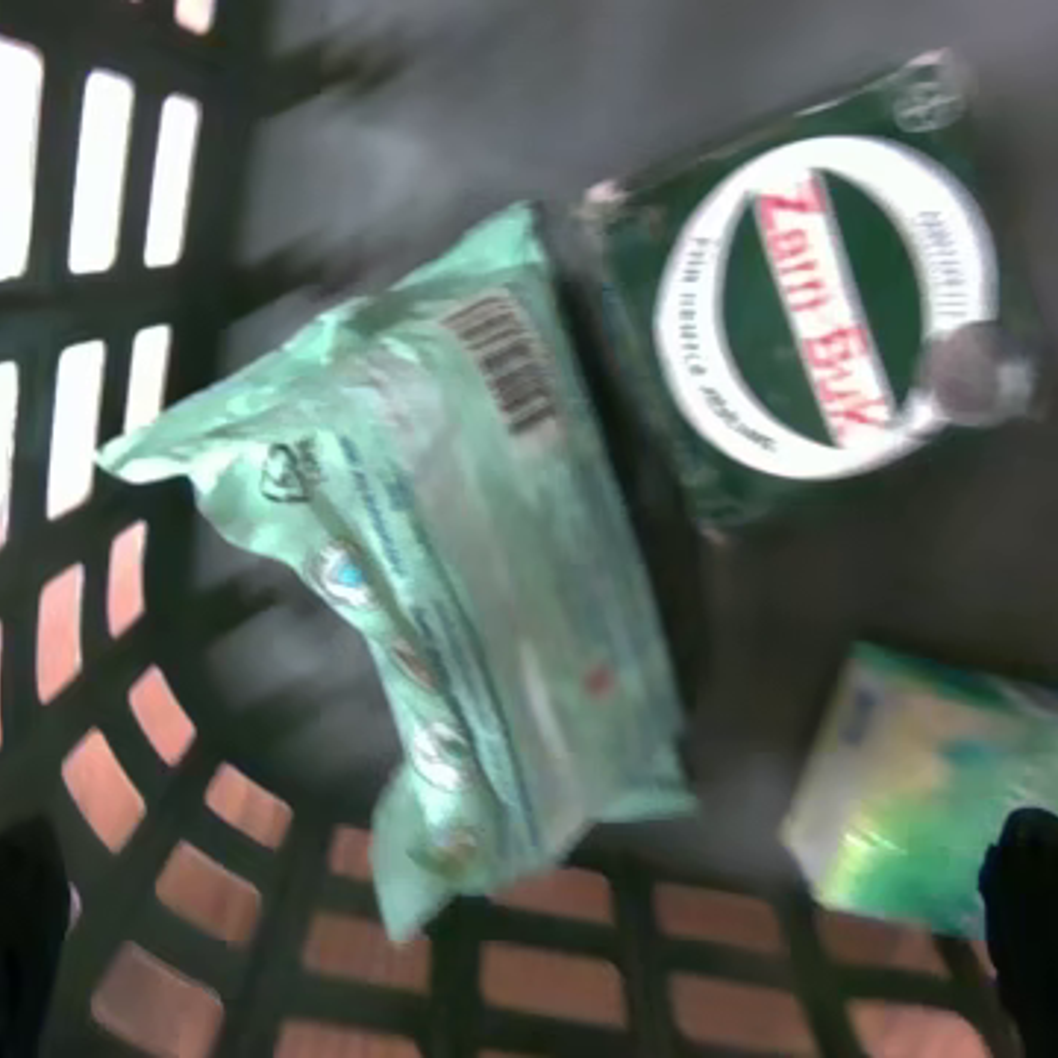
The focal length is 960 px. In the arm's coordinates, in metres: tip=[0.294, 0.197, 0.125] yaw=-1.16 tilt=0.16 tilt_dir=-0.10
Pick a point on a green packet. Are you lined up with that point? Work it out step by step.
Green packet: pixel (395, 456)
Where the gripper would land: (481, 620)
Offset right in the image ~ -0.012 m
Offset up in the image ~ 0.027 m
Image right, in the arm's axes = (cos(yaw), sin(yaw)) = (cos(-1.16), sin(-1.16)) = (0.399, -0.917)
Image up, in the arm's axes = (-sin(yaw), cos(yaw)) = (0.917, 0.399)
Move = offset right * image right + offset up * image up = -0.012 * (0.399, -0.917) + 0.027 * (0.917, 0.399) = (0.020, 0.022) m
Target = tip + move = (0.294, 0.197) + (0.020, 0.022) = (0.314, 0.219) m
Length of the move = sqrt(0.020**2 + 0.022**2) = 0.030 m
Lined up (within 0.02 m)? 0.030 >= 0.02, so no
